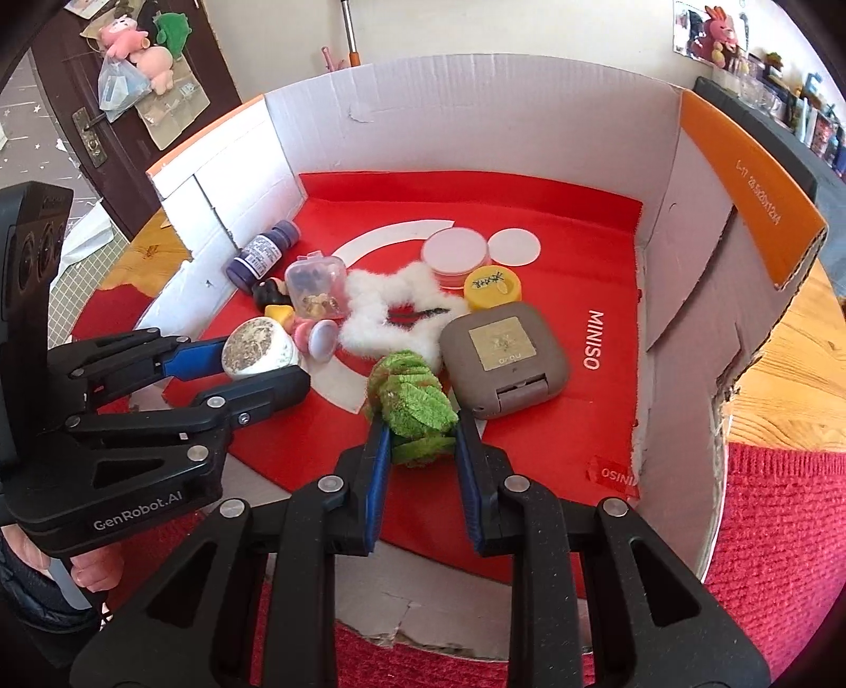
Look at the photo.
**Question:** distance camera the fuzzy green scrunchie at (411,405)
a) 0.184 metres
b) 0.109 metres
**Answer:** b) 0.109 metres

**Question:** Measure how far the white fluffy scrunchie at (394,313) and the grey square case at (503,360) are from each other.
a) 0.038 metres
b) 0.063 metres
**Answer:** b) 0.063 metres

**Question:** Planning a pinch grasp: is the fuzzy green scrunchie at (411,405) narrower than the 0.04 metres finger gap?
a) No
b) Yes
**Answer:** b) Yes

